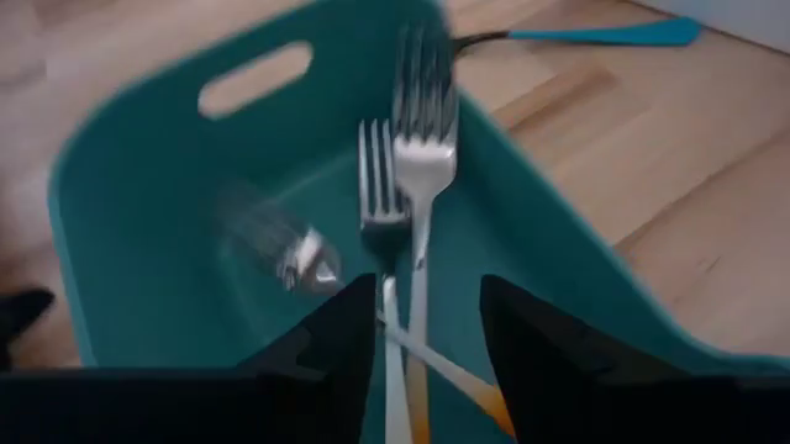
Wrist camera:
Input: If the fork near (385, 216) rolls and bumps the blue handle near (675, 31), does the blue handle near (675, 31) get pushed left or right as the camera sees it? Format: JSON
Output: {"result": "right"}
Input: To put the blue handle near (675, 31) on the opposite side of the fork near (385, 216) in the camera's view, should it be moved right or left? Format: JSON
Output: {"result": "left"}
